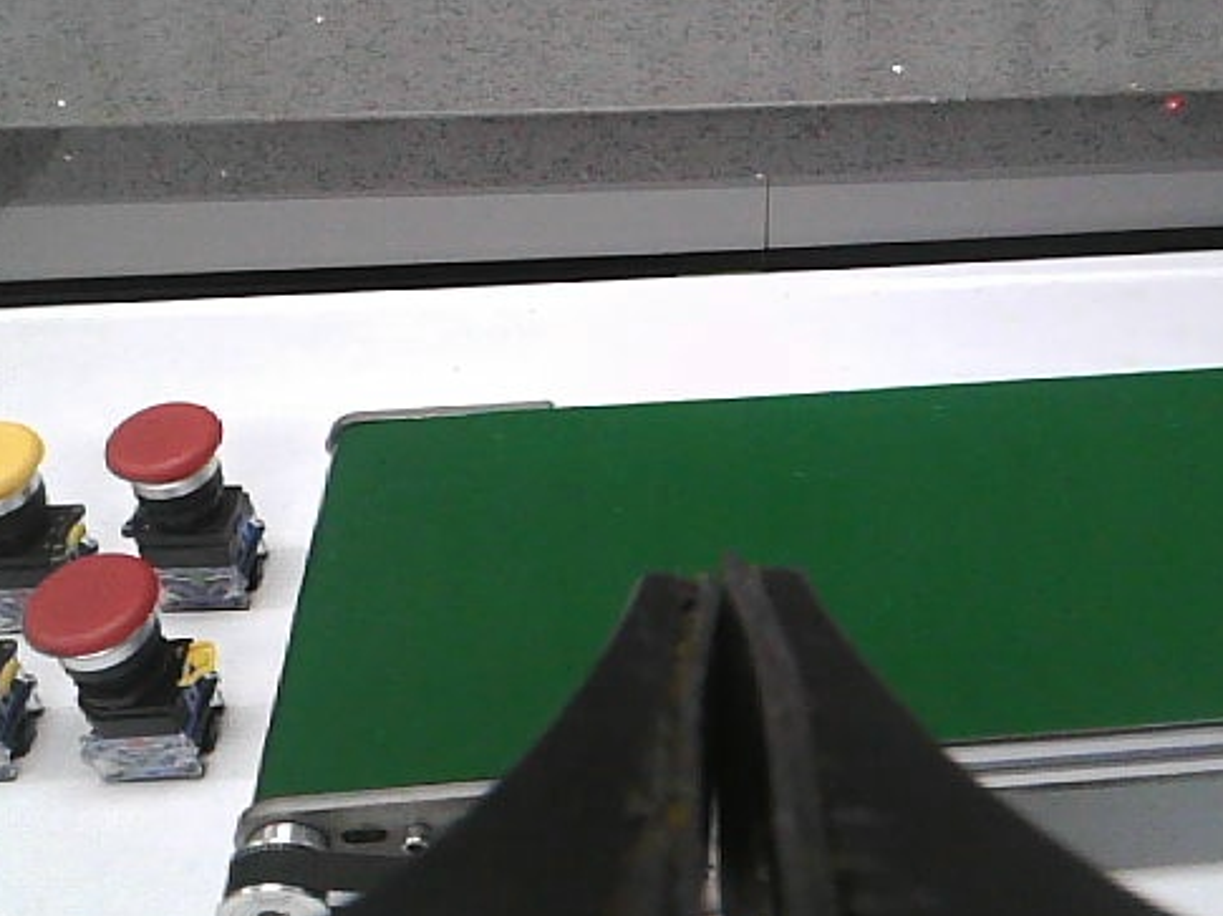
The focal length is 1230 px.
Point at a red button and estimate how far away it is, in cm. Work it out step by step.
Position in the image: (94, 601)
Edge pixels: (28, 606), (155, 606)
Size in the image = 155 - 28 = 127 px
Actual size: about 3.6 cm
Distance = focal length * actual size / size in the image = 1230 * 3.6 / 127 = 34.9 cm
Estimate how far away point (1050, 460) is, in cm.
42.2
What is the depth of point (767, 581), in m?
0.113
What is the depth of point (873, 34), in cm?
63.3
